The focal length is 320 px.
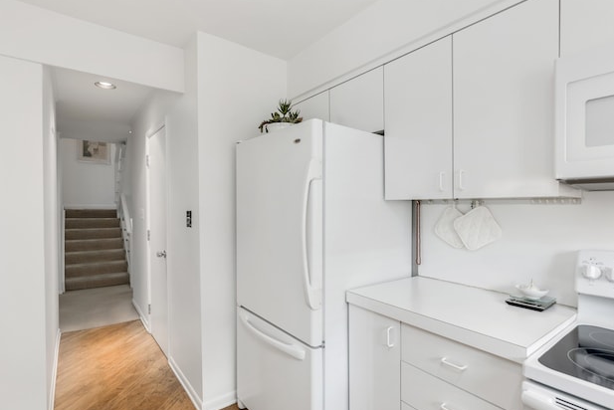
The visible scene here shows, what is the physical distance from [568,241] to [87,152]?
27.9 feet

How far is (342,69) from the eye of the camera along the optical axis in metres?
2.14

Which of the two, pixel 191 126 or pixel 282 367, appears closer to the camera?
pixel 282 367

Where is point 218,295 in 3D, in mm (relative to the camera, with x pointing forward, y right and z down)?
(2219, -611, 621)

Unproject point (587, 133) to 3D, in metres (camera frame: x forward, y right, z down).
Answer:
(1.11, 0.95, -0.24)

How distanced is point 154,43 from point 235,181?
114 cm

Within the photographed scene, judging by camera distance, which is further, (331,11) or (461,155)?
(331,11)

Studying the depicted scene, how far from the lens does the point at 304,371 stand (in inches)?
62.4

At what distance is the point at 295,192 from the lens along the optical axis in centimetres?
164

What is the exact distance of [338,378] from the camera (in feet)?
5.34

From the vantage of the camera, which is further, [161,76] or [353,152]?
[161,76]

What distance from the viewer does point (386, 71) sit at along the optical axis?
1890mm

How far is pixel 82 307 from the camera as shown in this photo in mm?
4274

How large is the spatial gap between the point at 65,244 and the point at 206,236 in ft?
17.3

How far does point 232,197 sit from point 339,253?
39.2 inches

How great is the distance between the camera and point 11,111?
178cm

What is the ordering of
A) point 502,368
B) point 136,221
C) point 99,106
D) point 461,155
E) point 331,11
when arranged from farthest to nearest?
point 136,221, point 99,106, point 331,11, point 461,155, point 502,368

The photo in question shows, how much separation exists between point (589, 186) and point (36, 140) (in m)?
2.73

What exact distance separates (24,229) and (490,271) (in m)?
2.57

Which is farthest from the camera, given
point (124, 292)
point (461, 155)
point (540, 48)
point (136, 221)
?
point (124, 292)

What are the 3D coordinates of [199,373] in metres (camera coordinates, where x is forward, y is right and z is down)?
(2.17, -0.73, 1.14)

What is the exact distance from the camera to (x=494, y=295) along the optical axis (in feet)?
5.33

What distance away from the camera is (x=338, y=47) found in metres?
2.17
